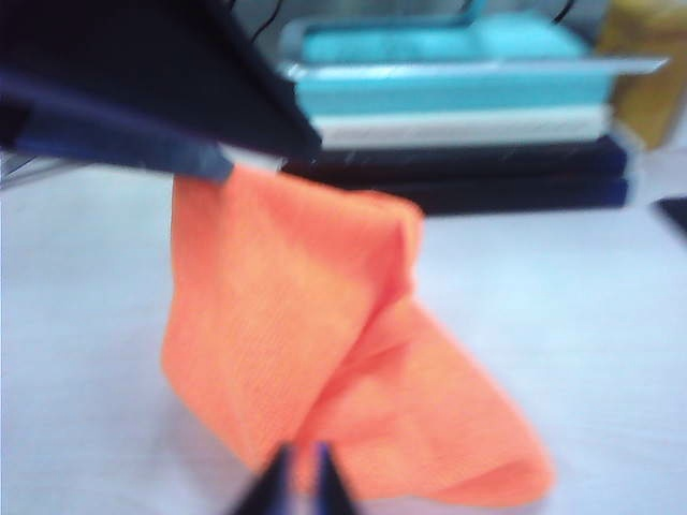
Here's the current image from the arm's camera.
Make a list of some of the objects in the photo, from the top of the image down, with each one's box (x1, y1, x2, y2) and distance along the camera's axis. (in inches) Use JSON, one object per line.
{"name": "yellow box", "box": [597, 0, 687, 148], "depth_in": 18.5}
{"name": "teal plastic tray", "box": [296, 12, 615, 117], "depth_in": 16.3}
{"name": "white book", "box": [311, 104, 612, 149], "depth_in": 16.1}

